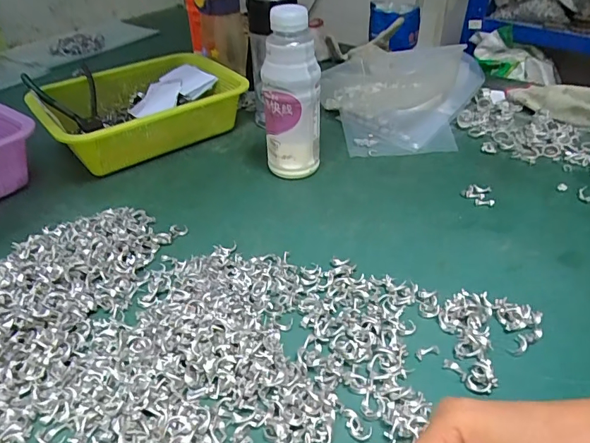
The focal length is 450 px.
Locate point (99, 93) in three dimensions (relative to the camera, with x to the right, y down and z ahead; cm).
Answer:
(-28.5, -18.6, 65.9)

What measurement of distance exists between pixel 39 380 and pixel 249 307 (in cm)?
17.0

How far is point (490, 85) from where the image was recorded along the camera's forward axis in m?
0.760

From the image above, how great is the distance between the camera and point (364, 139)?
0.649 m

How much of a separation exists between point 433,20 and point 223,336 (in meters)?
0.777

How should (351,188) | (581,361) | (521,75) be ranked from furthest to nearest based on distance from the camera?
(521,75) > (351,188) > (581,361)

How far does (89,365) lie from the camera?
35.6 centimetres

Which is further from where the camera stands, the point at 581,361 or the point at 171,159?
the point at 171,159

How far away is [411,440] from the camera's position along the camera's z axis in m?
0.307

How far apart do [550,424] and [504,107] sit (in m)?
0.628

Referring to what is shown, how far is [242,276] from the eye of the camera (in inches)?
16.94

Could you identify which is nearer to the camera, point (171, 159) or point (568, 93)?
point (171, 159)

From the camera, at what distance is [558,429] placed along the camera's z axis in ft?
0.672

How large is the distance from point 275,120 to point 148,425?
0.345 meters

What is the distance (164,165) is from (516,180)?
449 millimetres

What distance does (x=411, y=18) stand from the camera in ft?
6.378

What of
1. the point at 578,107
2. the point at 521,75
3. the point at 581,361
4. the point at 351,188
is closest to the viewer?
the point at 581,361

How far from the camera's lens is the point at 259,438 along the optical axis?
313mm

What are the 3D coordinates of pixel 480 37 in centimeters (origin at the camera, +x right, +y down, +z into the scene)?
(74.8, -73.9, 182.0)

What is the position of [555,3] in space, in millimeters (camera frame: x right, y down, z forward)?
(969, -809, 1682)

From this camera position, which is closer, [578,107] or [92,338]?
[92,338]

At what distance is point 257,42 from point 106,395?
0.473m

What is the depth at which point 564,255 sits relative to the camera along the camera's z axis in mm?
468
